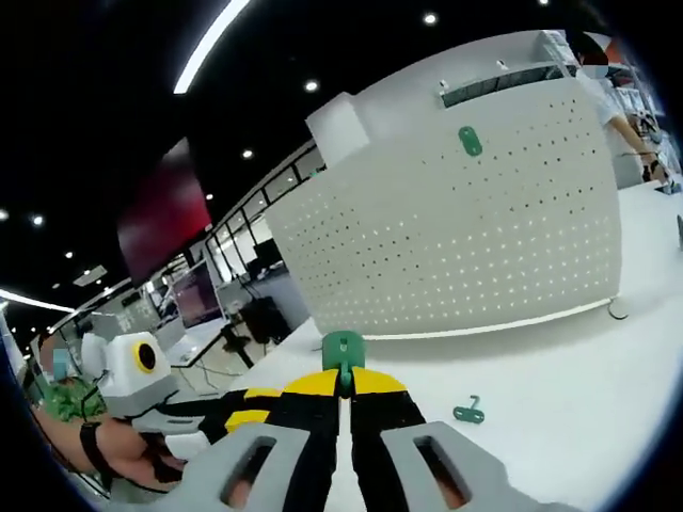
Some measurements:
Compare the depth of the point at <210, 217> and the point at <494, 314>; which is closer to the camera?
the point at <494, 314>
Work out whether the point at <287, 248> or the point at <303, 310> is the more distant one.
the point at <303, 310>
What distance is there between the point at <494, 314> and the point at <210, 217>?
about 740 mm
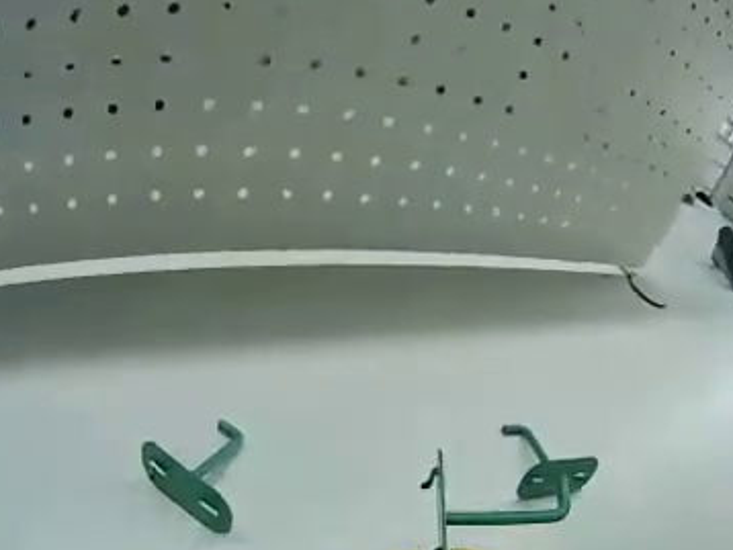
Compare the depth of the point at <412, 144> and the point at <703, 285>; which is closer to the camera?
the point at <412, 144>
Work out whether the point at <684, 352> or the point at <355, 90> is the more distant one.
the point at <684, 352>
What distance is there between the point at <480, 403> and the point at <412, 144>?
about 157 mm
